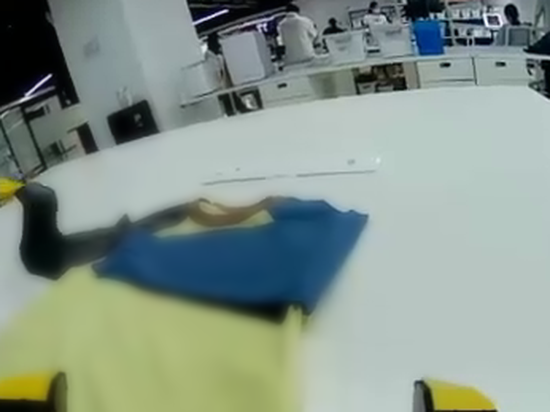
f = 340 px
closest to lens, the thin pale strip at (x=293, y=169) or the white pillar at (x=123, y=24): the thin pale strip
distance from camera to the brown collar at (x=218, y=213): 16.5 inches
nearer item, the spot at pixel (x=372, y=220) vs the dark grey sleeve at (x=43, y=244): the spot at pixel (x=372, y=220)
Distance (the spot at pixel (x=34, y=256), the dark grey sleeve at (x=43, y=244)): 1.1 inches
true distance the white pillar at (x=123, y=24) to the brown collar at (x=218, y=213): 108.3 inches
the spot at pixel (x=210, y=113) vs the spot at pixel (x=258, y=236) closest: the spot at pixel (x=258, y=236)
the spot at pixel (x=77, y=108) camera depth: 121.6 inches
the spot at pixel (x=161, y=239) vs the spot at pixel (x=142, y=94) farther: the spot at pixel (x=142, y=94)
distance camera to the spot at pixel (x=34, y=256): 16.0 inches
